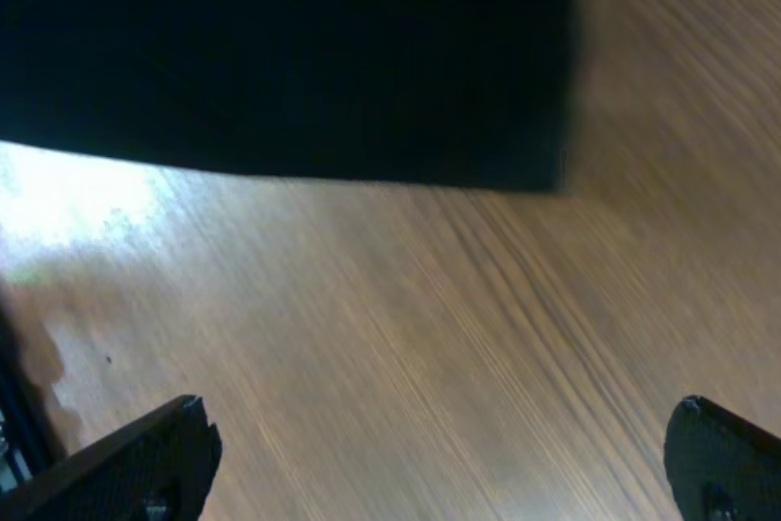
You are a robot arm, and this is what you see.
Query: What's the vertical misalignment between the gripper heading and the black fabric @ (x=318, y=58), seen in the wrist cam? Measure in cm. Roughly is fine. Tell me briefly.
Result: Approximately 3cm up.
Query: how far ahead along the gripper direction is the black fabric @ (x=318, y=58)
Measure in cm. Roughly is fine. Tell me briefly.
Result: 30cm forward.
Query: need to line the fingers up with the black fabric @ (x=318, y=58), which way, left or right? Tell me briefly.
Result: Going by the photo, left.
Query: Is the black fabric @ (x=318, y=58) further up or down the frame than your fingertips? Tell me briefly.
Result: The black fabric @ (x=318, y=58) is further up in the frame.
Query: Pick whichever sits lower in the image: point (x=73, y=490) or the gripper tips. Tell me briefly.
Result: In the image, point (x=73, y=490) appears lower than the gripper tips.
